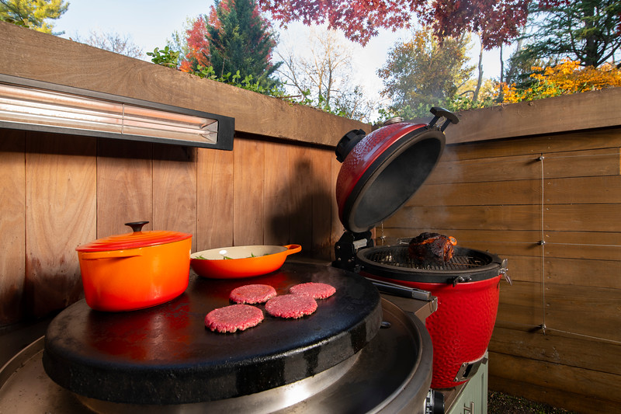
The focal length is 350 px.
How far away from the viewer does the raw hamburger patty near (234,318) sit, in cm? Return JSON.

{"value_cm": 69}

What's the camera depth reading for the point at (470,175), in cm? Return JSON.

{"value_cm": 191}

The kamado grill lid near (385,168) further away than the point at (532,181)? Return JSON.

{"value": false}

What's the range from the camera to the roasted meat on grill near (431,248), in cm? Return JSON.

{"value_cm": 142}

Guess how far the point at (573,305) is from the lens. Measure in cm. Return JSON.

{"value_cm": 163}

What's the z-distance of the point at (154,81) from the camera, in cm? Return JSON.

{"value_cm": 114}

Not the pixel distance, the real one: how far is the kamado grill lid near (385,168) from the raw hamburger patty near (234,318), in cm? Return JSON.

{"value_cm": 83}

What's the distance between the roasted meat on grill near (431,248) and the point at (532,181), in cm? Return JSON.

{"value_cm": 75}

